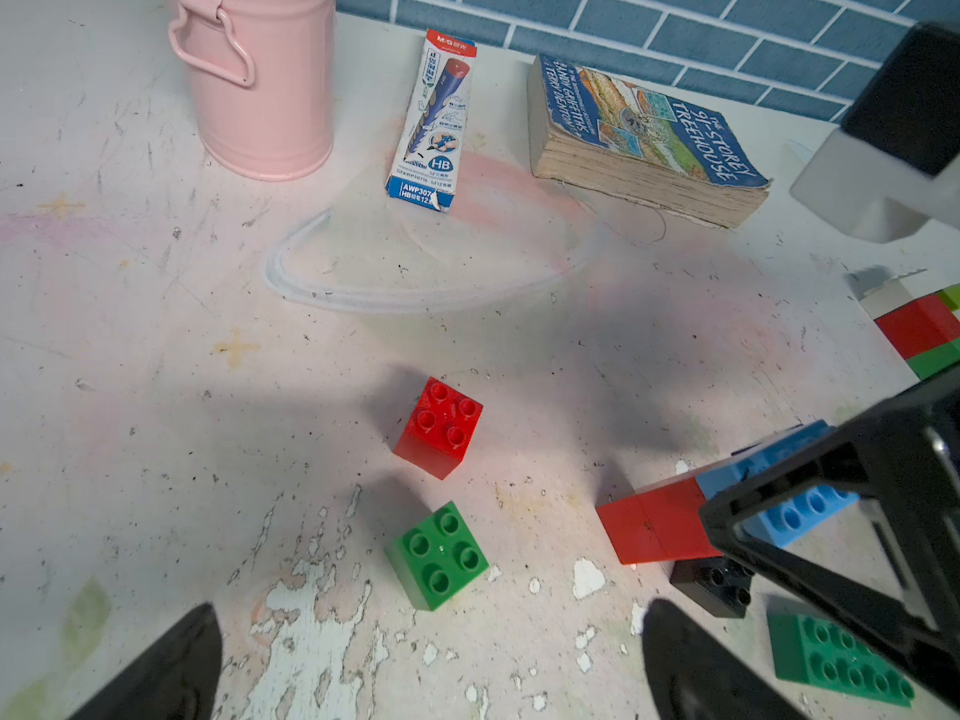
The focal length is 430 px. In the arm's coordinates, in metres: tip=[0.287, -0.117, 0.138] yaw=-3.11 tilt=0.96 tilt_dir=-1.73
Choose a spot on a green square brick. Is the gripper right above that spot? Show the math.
Green square brick: pixel (439, 561)
Going straight down, the gripper lands at: (362, 602)
Error right in the picture ~ 0.027 m
Error up in the picture ~ 0.015 m
Picture right, in the arm's axes = (cos(yaw), sin(yaw)) = (cos(-3.11), sin(-3.11)) = (-1.000, -0.032)
Picture up, in the arm's axes = (-sin(yaw), cos(yaw)) = (0.032, -1.000)
Move = error right * picture right + error up * picture up = 0.027 * (-1.000, -0.032) + 0.015 * (0.032, -1.000) = (-0.027, -0.016) m
Target = tip + move = (0.287, -0.117) + (-0.027, -0.016) = (0.260, -0.133) m
Distance to move = sqrt((-0.027)**2 + (-0.016)**2) = 0.031 m
Lined up (within 0.02 m)? 0.031 >= 0.02, so no
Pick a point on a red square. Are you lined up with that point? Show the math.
Red square: pixel (439, 430)
Going straight down, the gripper lands at: (362, 602)
Error right in the picture ~ 0.028 m
Error up in the picture ~ 0.071 m
Picture right, in the arm's axes = (cos(yaw), sin(yaw)) = (cos(-3.11), sin(-3.11)) = (-1.000, -0.032)
Picture up, in the arm's axes = (-sin(yaw), cos(yaw)) = (0.032, -1.000)
Move = error right * picture right + error up * picture up = 0.028 * (-1.000, -0.032) + 0.071 * (0.032, -1.000) = (-0.026, -0.072) m
Target = tip + move = (0.287, -0.117) + (-0.026, -0.072) = (0.261, -0.189) m
Distance to move = sqrt((-0.026)**2 + (-0.072)**2) = 0.077 m
Lined up (within 0.02 m)? 0.077 >= 0.02, so no
